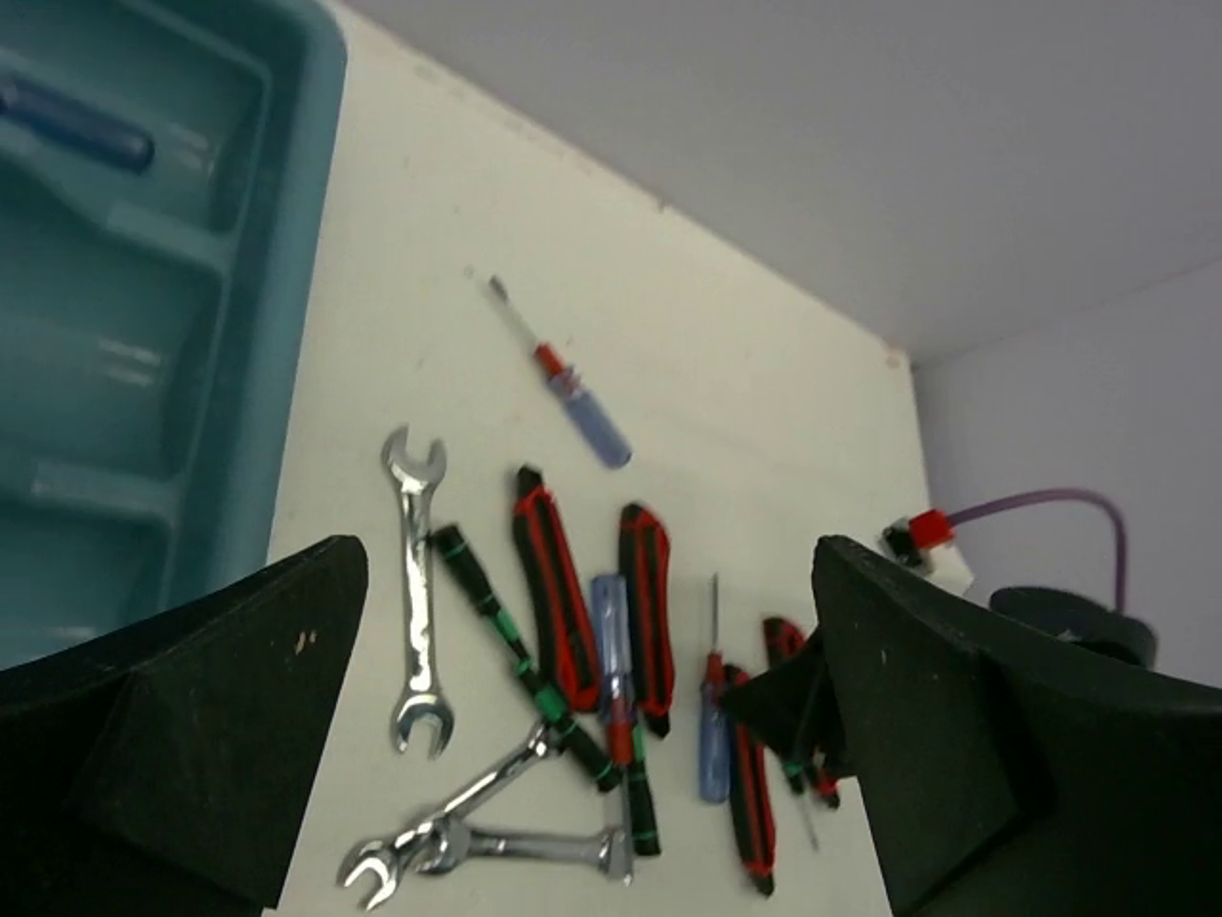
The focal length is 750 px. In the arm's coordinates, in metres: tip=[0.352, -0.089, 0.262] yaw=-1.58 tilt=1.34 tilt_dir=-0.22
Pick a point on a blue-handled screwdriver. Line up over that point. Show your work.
Blue-handled screwdriver: pixel (77, 127)
Spot straight below the gripper: (216, 666)
Gap right in the image ≈ -0.107 m
Gap up in the image ≈ 0.235 m
Image right, in the arm's axes = (cos(yaw), sin(yaw)) = (cos(-1.58), sin(-1.58)) = (-0.009, -1.000)
Image up, in the arm's axes = (-sin(yaw), cos(yaw)) = (1.000, -0.009)
Move = gap right × image right + gap up × image up = -0.107 × (-0.009, -1.000) + 0.235 × (1.000, -0.009) = (0.236, 0.105) m
Goal = tip + move = (0.352, -0.089) + (0.236, 0.105) = (0.588, 0.016) m
Length of the move = √(0.236² + 0.105²) = 0.258 m
Already lined up (within 0.02 m)? 0.258 ≥ 0.02, so no
